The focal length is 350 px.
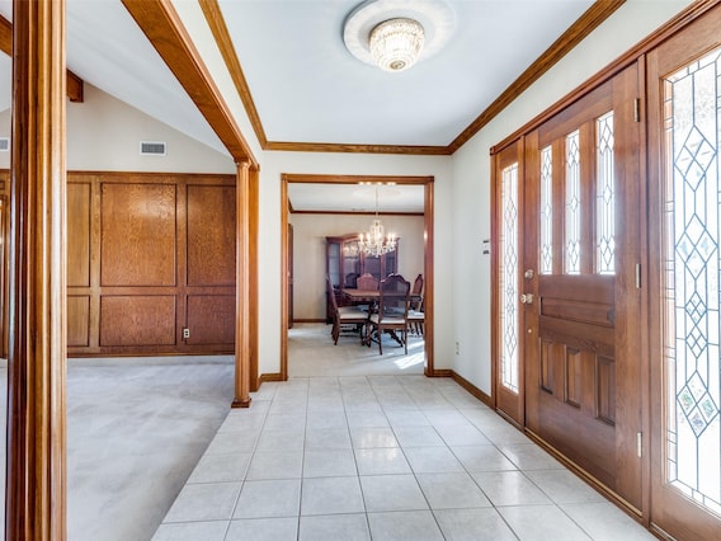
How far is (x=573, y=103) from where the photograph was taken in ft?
6.99

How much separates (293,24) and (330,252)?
232 inches

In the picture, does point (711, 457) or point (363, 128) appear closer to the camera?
point (711, 457)

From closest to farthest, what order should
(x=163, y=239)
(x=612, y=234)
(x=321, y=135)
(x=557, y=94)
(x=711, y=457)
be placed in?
(x=711, y=457), (x=612, y=234), (x=557, y=94), (x=321, y=135), (x=163, y=239)

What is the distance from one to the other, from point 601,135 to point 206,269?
165 inches

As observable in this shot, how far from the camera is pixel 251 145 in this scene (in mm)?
3125

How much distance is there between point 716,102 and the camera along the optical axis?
4.70ft

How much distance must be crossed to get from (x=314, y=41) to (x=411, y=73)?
2.42ft

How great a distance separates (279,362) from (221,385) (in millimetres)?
655

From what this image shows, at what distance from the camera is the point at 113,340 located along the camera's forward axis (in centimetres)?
423

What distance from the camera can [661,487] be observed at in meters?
1.58

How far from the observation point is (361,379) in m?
3.77

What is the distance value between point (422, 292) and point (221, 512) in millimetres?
4805

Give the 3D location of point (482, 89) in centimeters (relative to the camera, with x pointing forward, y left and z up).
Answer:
(274, -94, 140)

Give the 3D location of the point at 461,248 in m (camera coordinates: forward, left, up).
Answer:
(3.70, -1.05, 0.23)

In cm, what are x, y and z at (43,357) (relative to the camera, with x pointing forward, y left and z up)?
(74, 71, -20)

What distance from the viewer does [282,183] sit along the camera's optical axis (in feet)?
12.1

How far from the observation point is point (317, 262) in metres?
7.94

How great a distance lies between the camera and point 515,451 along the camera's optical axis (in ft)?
7.52

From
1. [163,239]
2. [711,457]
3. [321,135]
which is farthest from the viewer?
[163,239]

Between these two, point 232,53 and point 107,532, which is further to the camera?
point 232,53

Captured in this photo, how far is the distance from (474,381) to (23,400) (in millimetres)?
3291

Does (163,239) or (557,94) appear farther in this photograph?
(163,239)
